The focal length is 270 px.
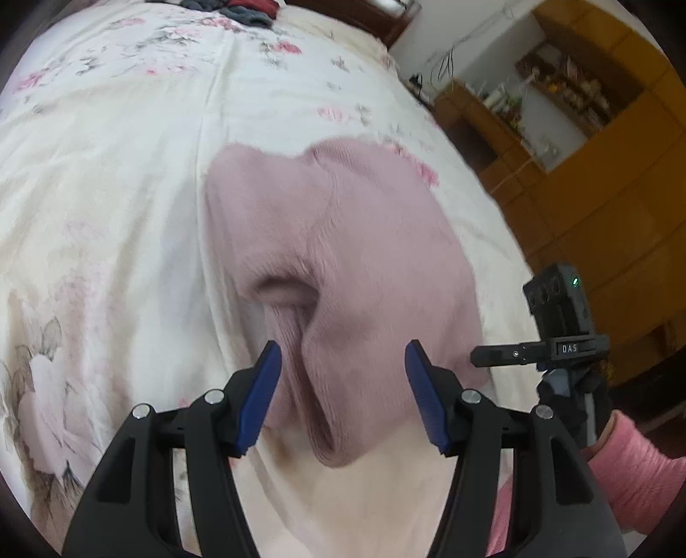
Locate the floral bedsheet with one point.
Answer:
(128, 171)

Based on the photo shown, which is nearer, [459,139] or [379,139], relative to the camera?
[379,139]

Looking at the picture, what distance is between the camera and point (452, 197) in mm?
459

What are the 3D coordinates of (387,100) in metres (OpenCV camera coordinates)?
(0.123, -0.498, 0.608)

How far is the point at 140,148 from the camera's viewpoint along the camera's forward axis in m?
0.178

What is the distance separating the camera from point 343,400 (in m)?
0.123

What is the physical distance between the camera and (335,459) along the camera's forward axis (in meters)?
0.120

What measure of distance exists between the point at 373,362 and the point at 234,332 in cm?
8.6

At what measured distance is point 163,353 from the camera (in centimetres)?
12.1

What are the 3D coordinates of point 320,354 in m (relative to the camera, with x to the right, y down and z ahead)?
(-0.011, 0.036, 0.123)

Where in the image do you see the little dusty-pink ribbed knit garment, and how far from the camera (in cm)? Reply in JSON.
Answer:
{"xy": [343, 257], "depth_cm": 14.4}

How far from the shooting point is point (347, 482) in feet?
0.457

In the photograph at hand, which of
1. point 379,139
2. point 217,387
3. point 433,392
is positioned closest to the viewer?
point 433,392

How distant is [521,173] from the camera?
131.5 centimetres

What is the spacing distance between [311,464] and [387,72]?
149.5 cm

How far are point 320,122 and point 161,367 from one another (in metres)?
0.401

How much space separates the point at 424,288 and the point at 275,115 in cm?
32.3

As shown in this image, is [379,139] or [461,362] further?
[379,139]

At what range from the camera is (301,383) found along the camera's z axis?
0.125 meters
